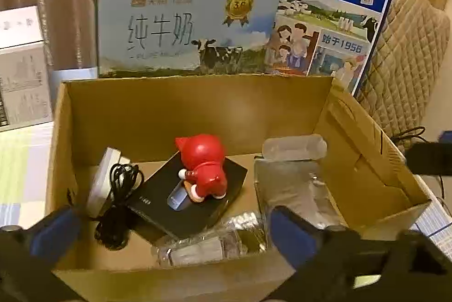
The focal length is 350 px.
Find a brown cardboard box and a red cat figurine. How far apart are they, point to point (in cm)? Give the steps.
Brown cardboard box: at (137, 117), depth ~ 40.9 cm
Red cat figurine: at (202, 153), depth ~ 37.0 cm
Difference across the image ~ 8.3 cm
Depth difference = 40.9 - 37.0 = 3.9 cm
Distance = sqrt(difference across the image**2 + depth difference**2) = sqrt(8.3**2 + 3.9**2) = 9.2 cm
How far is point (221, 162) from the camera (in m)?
0.38
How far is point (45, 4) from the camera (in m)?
1.35
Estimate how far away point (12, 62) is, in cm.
42.4
